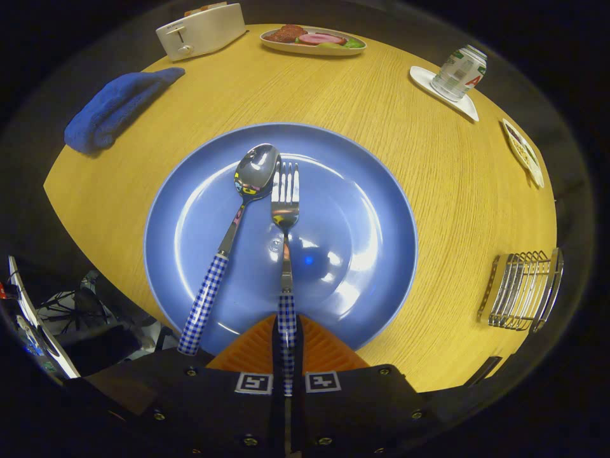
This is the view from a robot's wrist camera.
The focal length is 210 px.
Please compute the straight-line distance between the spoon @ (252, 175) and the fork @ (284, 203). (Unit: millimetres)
35mm
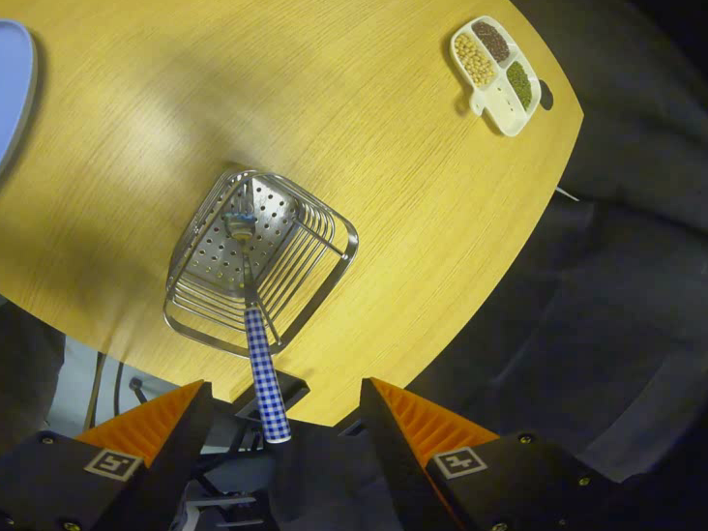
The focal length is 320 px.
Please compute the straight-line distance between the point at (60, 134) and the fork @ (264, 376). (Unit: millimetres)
252mm
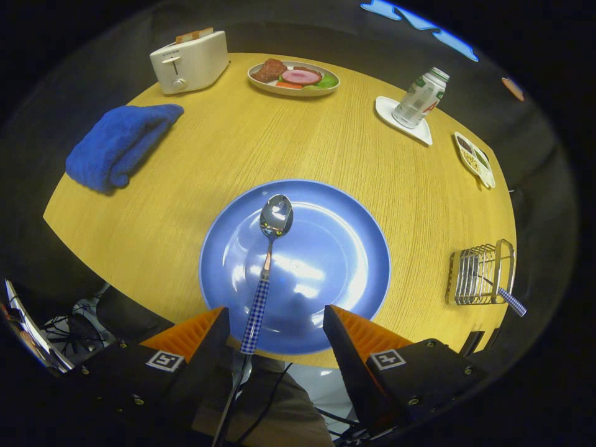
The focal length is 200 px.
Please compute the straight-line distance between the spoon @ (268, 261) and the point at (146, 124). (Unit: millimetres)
291mm
